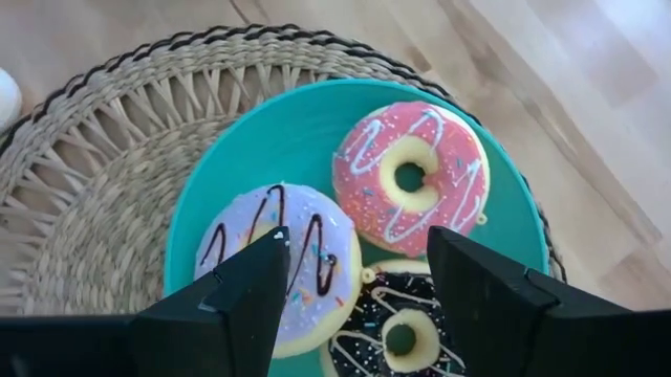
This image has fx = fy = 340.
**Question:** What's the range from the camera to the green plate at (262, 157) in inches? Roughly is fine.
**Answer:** Approx. 7 in.

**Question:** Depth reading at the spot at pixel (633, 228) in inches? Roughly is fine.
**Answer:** Approx. 8 in.

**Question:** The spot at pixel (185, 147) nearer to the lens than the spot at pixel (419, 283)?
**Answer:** No.

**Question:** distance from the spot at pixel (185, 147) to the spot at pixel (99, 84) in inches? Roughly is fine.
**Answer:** Approx. 3 in.

